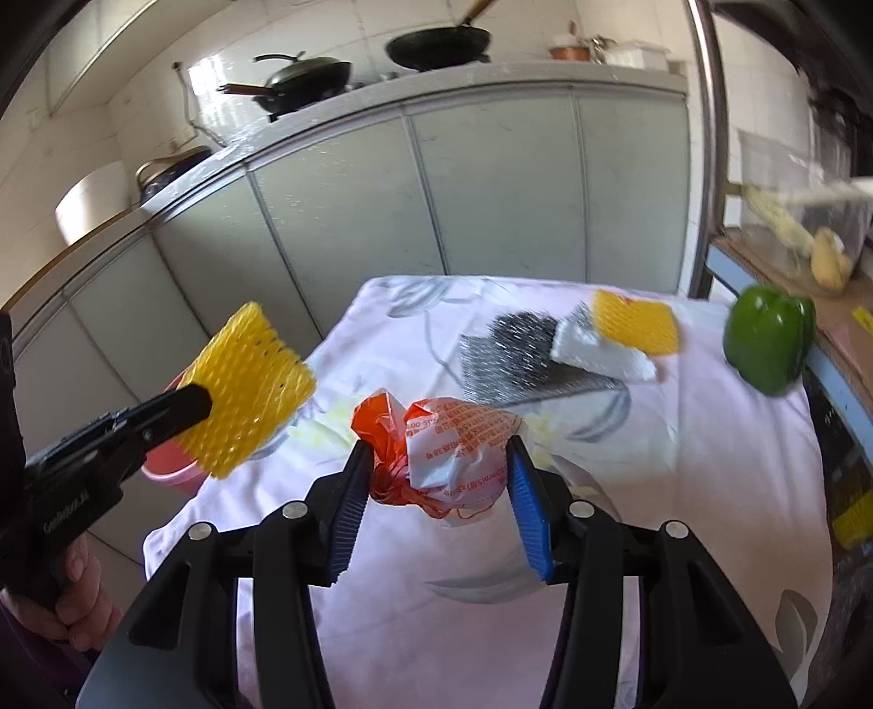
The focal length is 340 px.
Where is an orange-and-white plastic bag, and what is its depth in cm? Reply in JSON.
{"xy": [441, 451], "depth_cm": 10.4}
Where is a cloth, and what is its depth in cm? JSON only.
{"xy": [435, 616], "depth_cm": 15.2}
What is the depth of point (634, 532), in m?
0.07
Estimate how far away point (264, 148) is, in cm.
58.6
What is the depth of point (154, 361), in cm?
65.9
